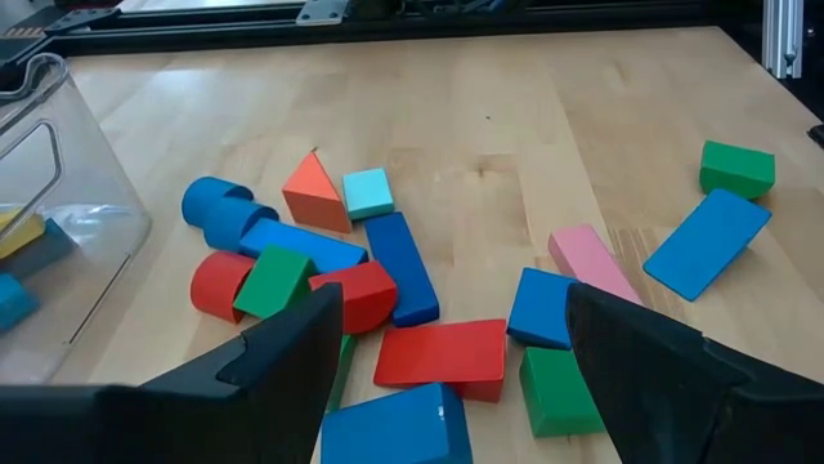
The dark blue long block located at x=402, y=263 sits 4.8 in from the gripper's fingertips.
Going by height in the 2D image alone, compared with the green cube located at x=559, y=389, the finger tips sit higher.
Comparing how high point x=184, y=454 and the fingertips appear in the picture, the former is lower.
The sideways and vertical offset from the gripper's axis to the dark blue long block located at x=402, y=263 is 0.7 in left and 1.4 in down.
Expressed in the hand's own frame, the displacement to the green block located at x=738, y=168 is 7.3 in right, 0.3 in up and 6.1 in forward.
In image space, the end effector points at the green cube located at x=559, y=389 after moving down.
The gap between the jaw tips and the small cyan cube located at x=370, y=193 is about 6.5 in.
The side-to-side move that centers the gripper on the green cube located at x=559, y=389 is 1.9 in right.
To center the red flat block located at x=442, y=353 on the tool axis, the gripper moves 0.1 in right and 2.3 in down.
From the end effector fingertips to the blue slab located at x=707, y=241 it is 7.5 in.
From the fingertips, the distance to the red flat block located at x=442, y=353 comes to 3.4 in.
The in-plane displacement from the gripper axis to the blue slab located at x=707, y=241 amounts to 5.9 in right and 1.0 in down.
